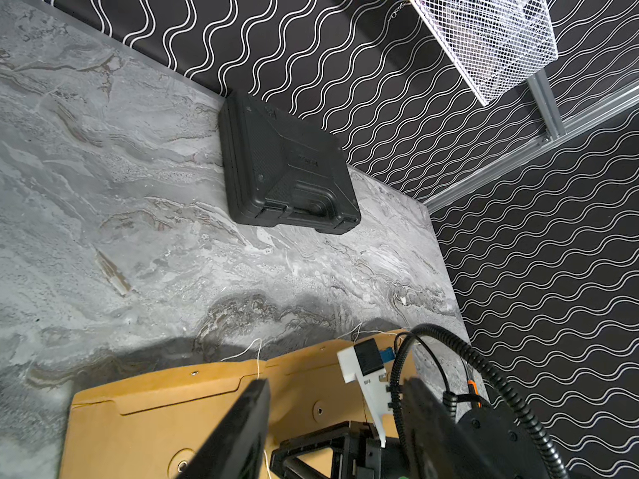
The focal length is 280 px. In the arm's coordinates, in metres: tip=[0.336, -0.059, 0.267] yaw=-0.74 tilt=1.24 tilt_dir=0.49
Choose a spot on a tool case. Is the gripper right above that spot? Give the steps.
Tool case: pixel (288, 180)
Where the gripper would land: (136, 433)
Offset right in the image ≈ 0.071 m
Offset up in the image ≈ 0.291 m
Image right, in the arm's axes = (cos(yaw), sin(yaw)) = (cos(-0.74), sin(-0.74)) = (0.738, -0.674)
Image up, in the arm's axes = (-sin(yaw), cos(yaw)) = (0.674, 0.738)
Move = offset right · image right + offset up · image up = 0.071 · (0.738, -0.674) + 0.291 · (0.674, 0.738) = (0.249, 0.167) m
New position = tip + move = (0.336, -0.059) + (0.249, 0.167) = (0.585, 0.108) m
Distance to move = √(0.249² + 0.167²) = 0.300 m
Lined up (within 0.02 m)? 0.300 ≥ 0.02, so no
